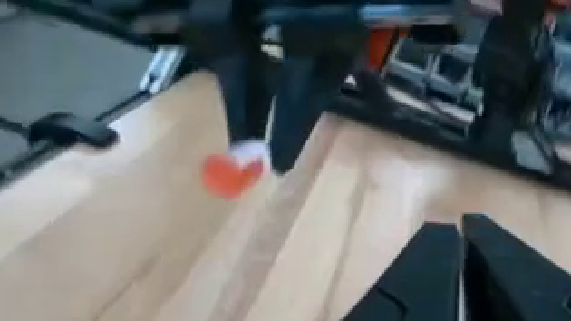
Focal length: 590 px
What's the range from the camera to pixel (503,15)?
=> 59.5 cm.
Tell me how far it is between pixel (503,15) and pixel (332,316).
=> 38.8 cm.
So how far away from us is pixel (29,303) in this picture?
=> 34.7 cm.
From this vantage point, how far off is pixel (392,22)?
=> 26.7 cm.
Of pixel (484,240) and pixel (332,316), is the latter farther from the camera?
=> Yes.
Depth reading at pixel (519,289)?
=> 7.1 cm.
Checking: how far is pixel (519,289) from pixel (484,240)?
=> 1.8 cm.
